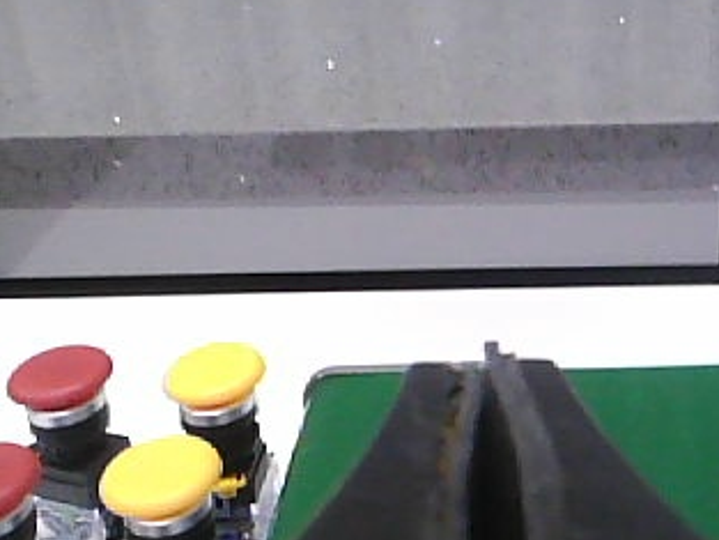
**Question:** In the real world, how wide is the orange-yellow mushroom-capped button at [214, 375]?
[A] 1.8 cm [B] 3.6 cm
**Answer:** [B]

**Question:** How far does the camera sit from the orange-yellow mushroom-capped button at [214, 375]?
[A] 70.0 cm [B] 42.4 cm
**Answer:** [B]

